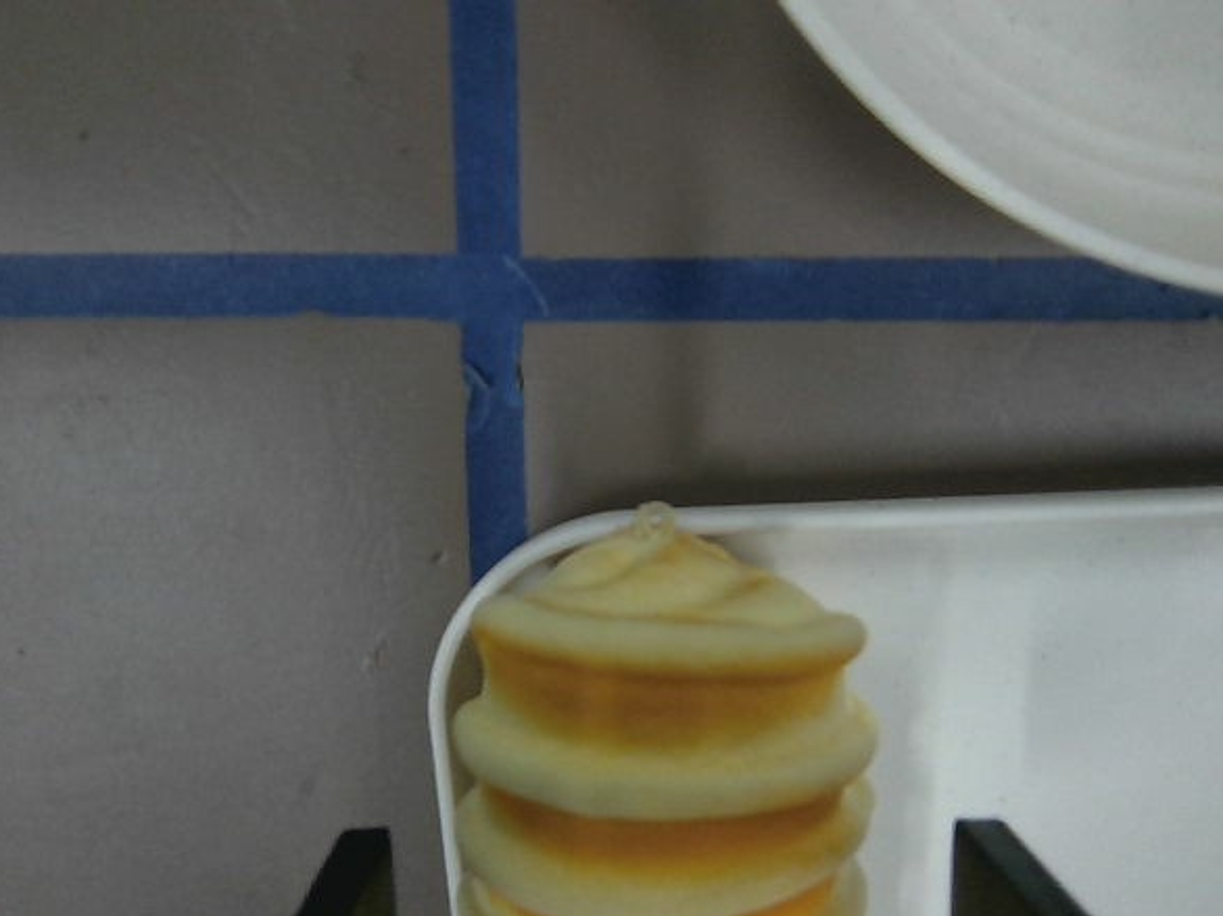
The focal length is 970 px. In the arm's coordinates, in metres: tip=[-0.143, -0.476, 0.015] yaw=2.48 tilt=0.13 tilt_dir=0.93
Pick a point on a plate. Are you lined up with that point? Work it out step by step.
Plate: pixel (1098, 119)
Spot straight below the gripper: (666, 850)
Gap right in the picture ≈ 0.064 m
Gap up in the picture ≈ 0.113 m
Picture right, in the arm's axes = (cos(yaw), sin(yaw)) = (cos(2.48), sin(2.48)) = (-0.789, 0.614)
Picture up, in the arm's axes = (-sin(yaw), cos(yaw)) = (-0.614, -0.789)
Move = gap right × picture right + gap up × picture up = 0.064 × (-0.789, 0.614) + 0.113 × (-0.614, -0.789) = (-0.120, -0.050) m
Goal = tip + move = (-0.143, -0.476) + (-0.120, -0.050) = (-0.263, -0.526) m
Length of the move = √((-0.120)² + (-0.050)²) = 0.130 m
Lined up (within 0.02 m)? 0.130 ≥ 0.02, so no
